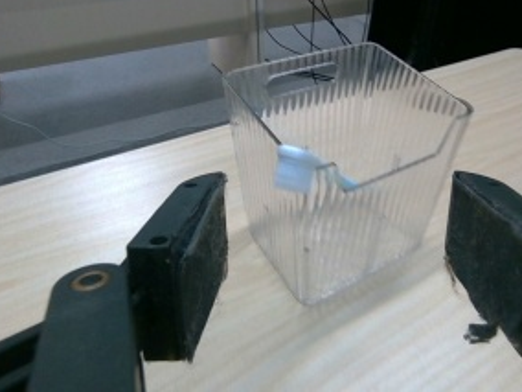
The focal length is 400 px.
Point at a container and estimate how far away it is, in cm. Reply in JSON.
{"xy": [348, 127], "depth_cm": 28.9}
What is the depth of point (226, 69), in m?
2.007
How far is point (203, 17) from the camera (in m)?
1.458
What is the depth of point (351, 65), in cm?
26.3
